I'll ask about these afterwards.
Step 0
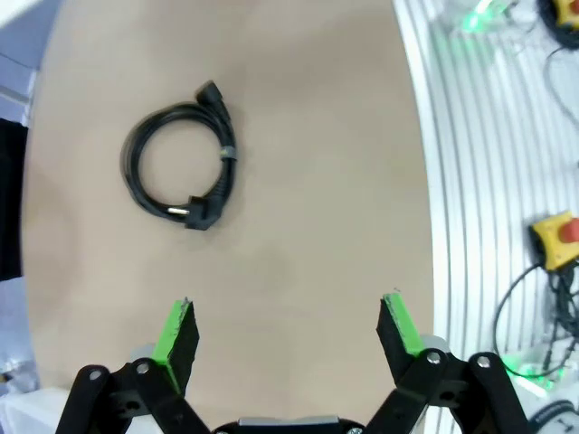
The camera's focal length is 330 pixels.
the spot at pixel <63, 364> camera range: 39 centimetres
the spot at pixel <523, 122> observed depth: 47 centimetres
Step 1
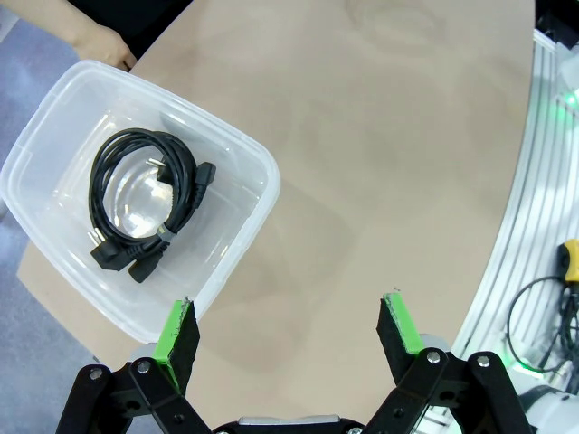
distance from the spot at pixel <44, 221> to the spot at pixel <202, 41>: 36 centimetres
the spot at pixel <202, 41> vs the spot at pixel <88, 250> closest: the spot at pixel <88, 250>
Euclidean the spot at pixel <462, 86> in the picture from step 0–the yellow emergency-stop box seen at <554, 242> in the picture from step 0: 31 centimetres
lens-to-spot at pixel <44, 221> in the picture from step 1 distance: 33 centimetres
